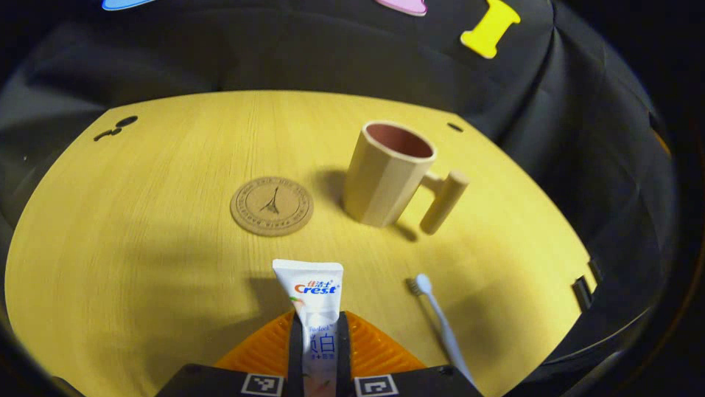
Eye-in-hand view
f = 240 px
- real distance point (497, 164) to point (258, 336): 68.3cm
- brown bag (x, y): no brown bag in view
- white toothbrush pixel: (440, 319)
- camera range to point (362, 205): 25.2cm
